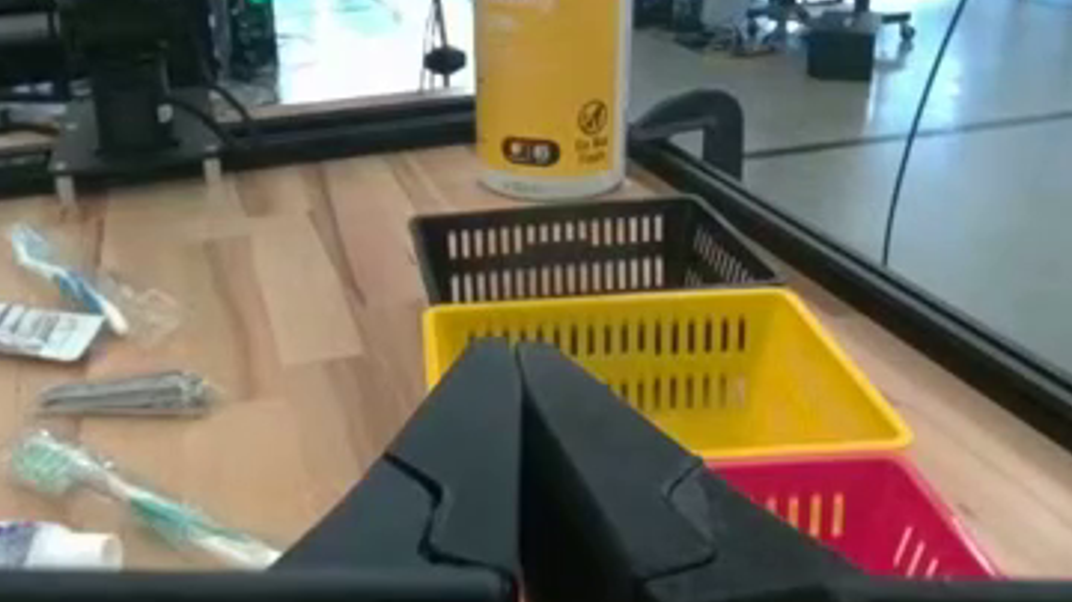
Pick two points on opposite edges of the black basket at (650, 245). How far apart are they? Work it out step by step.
Real size ≈ 16.0 cm
Edge pixels: (420, 259), (744, 239)
Apparent size = √((744 - 420)² + (259 - 239)²) = 325 px
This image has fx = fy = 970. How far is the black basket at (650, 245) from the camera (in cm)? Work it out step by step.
Depth = focal length × real size / apparent size = 970 × 16.0 / 325 = 47.8 cm
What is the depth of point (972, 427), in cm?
40.0
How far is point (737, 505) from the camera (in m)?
0.07
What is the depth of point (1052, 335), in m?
2.10
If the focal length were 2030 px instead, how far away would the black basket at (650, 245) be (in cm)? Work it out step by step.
Depth = focal length × real size / apparent size = 2030 × 16.0 / 325 = 99.9 cm
